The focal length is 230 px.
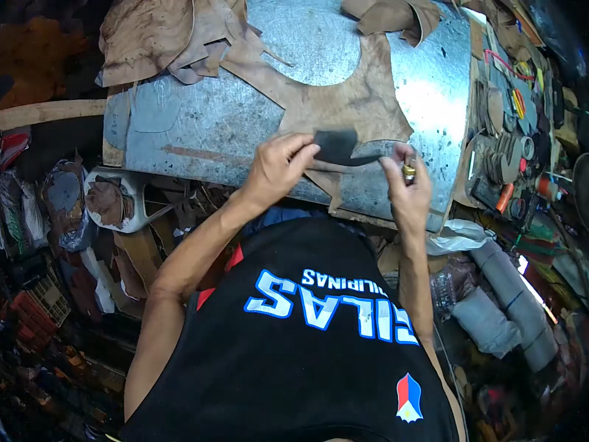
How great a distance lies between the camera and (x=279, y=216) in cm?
51.4

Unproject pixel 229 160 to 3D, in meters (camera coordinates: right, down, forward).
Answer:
(-0.125, -0.118, 0.416)

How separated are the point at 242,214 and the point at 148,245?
3.689 feet

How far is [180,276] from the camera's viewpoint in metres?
0.308

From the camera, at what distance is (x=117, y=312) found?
1.184m

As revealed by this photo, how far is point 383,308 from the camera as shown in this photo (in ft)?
0.865

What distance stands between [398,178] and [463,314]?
172.3 cm

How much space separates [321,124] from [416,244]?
0.872ft

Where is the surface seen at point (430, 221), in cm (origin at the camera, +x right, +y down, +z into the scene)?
(32.9, 0.2, 47.4)

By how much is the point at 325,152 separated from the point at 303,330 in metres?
0.247

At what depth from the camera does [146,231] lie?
1.105 meters

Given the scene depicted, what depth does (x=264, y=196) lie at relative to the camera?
0.980 ft

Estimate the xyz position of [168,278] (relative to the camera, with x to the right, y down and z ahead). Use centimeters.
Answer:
(-19.4, 9.0, 30.7)

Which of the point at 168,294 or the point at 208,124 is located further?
the point at 208,124

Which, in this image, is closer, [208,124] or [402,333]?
[402,333]

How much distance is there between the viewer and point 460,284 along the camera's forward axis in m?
1.351

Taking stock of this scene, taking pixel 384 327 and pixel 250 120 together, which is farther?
pixel 250 120

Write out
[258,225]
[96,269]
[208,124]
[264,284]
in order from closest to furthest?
[264,284], [208,124], [258,225], [96,269]

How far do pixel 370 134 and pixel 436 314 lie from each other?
5.571ft

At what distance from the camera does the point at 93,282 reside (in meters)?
1.051

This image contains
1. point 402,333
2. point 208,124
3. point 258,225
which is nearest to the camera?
point 402,333

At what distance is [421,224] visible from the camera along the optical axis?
295 millimetres

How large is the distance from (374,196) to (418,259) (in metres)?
0.186
